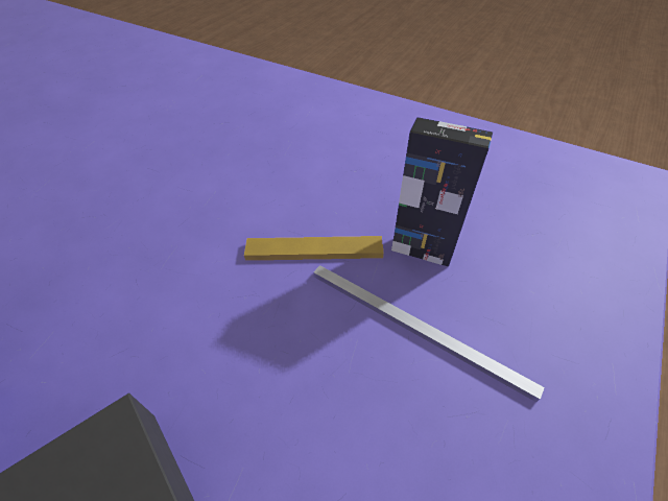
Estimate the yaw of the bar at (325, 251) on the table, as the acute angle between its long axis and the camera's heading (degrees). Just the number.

90

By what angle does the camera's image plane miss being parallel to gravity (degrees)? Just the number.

50

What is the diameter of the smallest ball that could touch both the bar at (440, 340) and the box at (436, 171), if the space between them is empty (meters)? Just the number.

0.048

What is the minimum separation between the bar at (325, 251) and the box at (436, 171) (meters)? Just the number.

0.007

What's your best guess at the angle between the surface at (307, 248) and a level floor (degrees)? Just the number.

2

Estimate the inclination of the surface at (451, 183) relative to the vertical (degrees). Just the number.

0

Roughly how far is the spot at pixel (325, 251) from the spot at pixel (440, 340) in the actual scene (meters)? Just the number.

0.110

